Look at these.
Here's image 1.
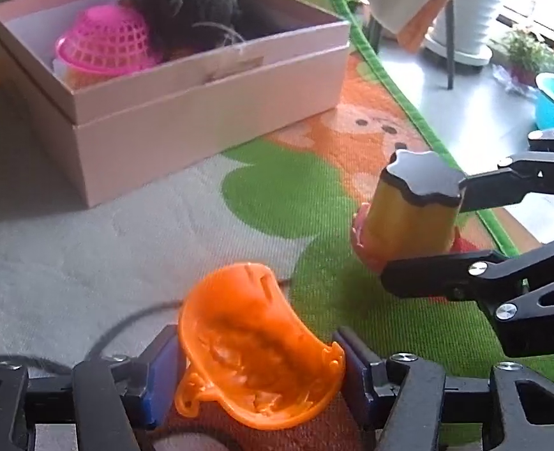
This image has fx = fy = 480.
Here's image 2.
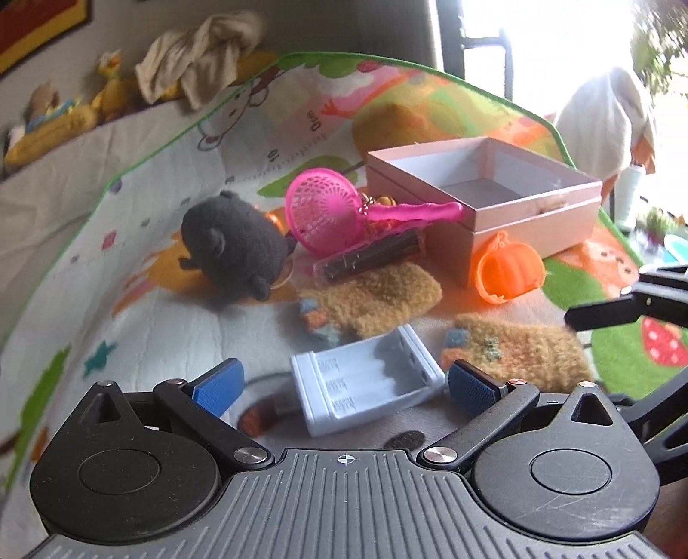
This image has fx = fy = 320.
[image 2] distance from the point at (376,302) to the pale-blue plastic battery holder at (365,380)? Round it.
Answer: 0.07 m.
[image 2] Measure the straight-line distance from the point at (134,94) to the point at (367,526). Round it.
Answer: 1.25 m.
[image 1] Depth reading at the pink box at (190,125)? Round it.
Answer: 0.26 m.
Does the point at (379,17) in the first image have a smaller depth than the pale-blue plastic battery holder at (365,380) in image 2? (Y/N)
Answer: N.
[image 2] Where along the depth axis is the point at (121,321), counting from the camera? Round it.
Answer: 0.24 m.
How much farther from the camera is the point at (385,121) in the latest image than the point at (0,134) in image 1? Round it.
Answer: 0.20 m.
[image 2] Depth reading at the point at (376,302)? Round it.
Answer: 0.22 m.
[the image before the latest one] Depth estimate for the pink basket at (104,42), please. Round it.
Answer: 0.30 m.
